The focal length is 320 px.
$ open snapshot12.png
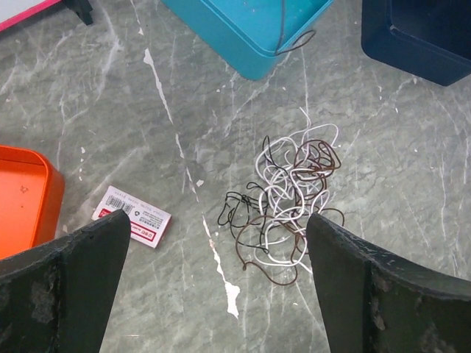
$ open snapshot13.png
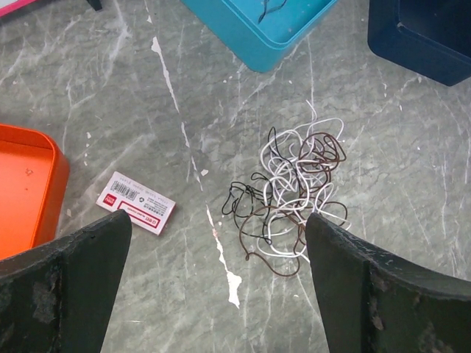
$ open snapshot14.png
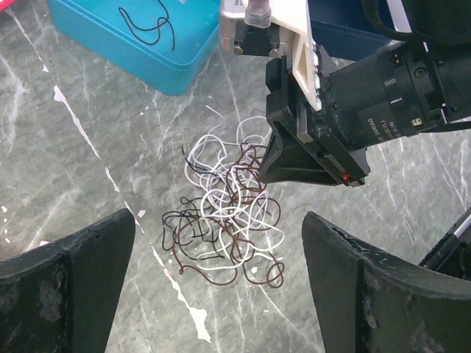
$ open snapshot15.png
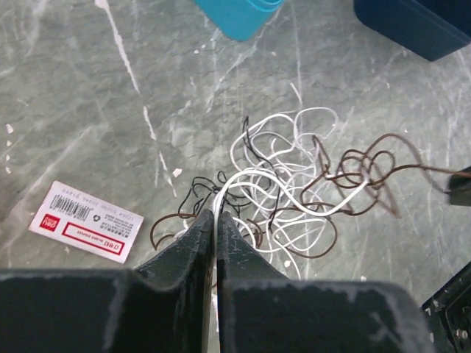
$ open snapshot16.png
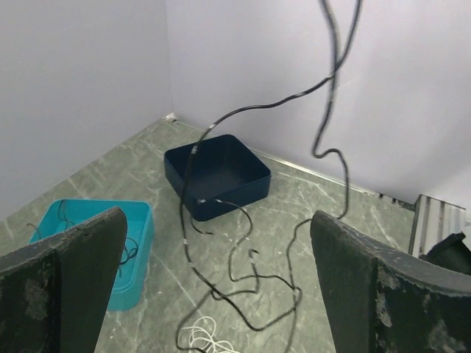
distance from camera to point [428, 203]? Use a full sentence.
Point [428, 203] is at a depth of 0.716 meters.
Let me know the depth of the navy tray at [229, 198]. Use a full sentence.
The camera is separated from the navy tray at [229, 198] by 0.637 meters.
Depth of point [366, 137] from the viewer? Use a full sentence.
The distance between the lens and point [366, 137] is 0.726 meters.
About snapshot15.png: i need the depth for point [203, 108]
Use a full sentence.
In camera coordinates, point [203, 108] has a depth of 0.303 meters.
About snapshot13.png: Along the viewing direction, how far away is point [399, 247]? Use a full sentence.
Point [399, 247] sits 0.425 meters from the camera.
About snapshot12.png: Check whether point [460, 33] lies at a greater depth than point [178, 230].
yes
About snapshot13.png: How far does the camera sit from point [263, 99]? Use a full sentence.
Point [263, 99] is at a depth of 0.411 meters.
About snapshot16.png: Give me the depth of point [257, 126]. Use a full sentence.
The z-distance from the camera to point [257, 126] is 0.856 meters.
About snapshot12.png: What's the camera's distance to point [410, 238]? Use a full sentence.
Point [410, 238] appears at a camera distance of 0.434 meters.
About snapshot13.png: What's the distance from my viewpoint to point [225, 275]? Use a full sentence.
Point [225, 275] appears at a camera distance of 0.343 meters.
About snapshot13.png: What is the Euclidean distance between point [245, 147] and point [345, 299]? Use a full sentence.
The straight-line distance between point [245, 147] and point [345, 299] is 0.299 meters.
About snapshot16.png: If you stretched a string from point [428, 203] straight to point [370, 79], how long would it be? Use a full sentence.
Point [428, 203] and point [370, 79] sit about 0.311 meters from each other.
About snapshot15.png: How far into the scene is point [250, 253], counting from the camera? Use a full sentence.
Point [250, 253] has a depth from the camera of 0.092 meters.
